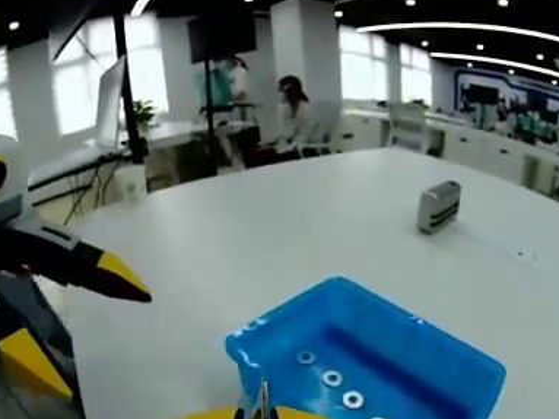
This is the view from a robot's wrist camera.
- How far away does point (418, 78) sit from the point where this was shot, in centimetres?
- That's 575 cm.
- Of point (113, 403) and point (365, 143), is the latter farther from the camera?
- Yes
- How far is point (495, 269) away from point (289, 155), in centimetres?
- 208 cm or so.
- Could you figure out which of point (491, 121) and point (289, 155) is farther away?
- Looks like point (491, 121).
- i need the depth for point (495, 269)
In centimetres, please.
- It's about 35 cm away.
